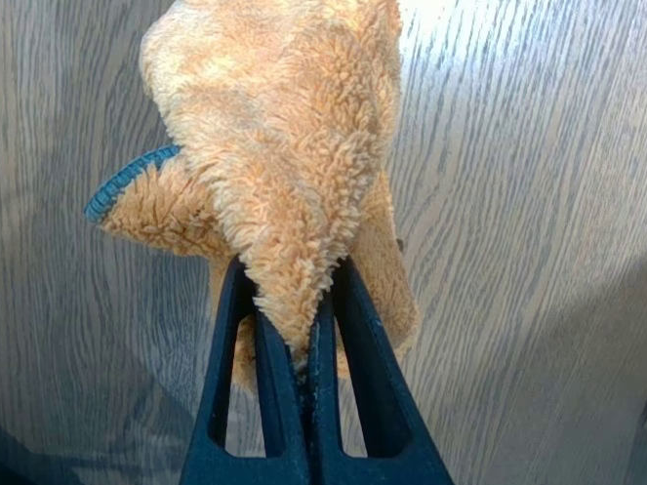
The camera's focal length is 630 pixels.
Range to the spot at (165,432)? In cm, please. Answer: I'd estimate 48.9 centimetres.
What's the depth to the spot at (477,385)? In cm, please. Answer: 49.3 centimetres.
What's the spatial distance between the spot at (165,432) and the spot at (563,145)? In cm, please. Answer: I'd say 35.6 centimetres.
In this picture, how far from the camera is the spot at (586,272)? In cm, please. Answer: It's roughly 46.1 centimetres from the lens.
From where this photo was taken, how far away is the spot at (563,145)? In cm, please. Answer: Approximately 42.4 centimetres.
dist the spot at (477,385) to the spot at (586,272)? In cm, please. Answer: ~11.4 centimetres
